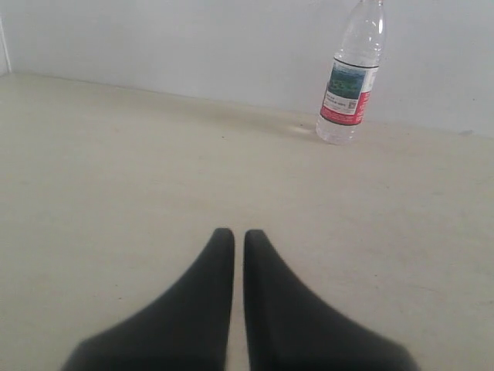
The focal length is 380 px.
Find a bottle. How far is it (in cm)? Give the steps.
Position in the image: (356, 63)
Opposite edges: (332, 65), (375, 76)
Size in pixels = √((375 − 332)² + (76 − 65)²) = 44 px
Actual size ≈ 6.2 cm
Depth = focal length × actual size ÷ size in pixels = 380 × 6.2 ÷ 44 = 53.5 cm
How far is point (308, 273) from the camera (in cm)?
36.1
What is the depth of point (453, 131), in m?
0.672
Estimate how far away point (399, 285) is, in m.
0.360
